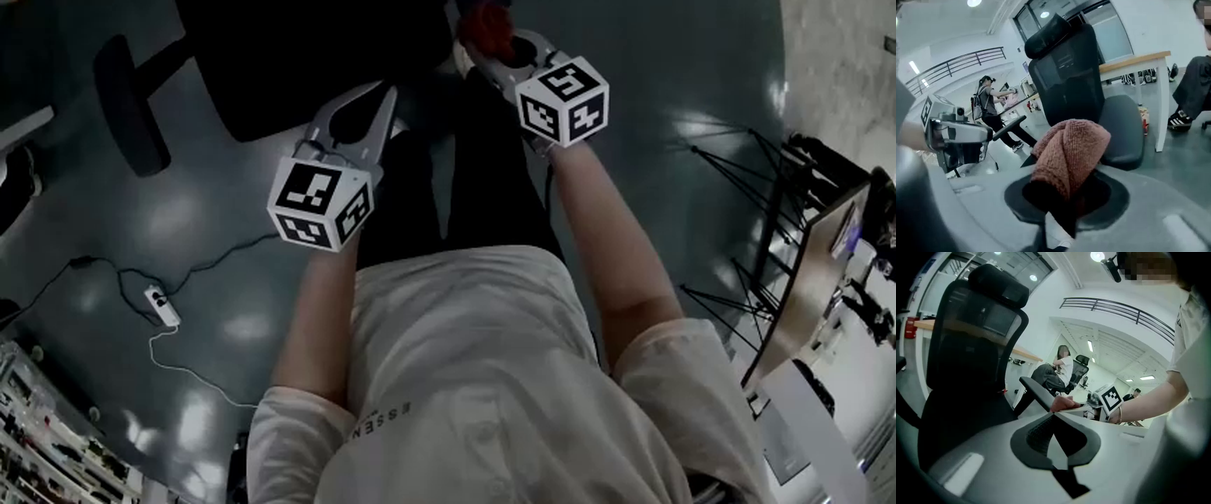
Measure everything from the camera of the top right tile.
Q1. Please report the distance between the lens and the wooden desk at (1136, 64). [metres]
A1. 0.28 m

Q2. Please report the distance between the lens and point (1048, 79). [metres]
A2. 0.55 m

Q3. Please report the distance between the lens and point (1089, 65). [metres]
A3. 0.37 m

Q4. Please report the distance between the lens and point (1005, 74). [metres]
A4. 4.38 m

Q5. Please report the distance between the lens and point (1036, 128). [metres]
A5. 2.27 m

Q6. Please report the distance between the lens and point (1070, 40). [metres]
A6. 0.36 m

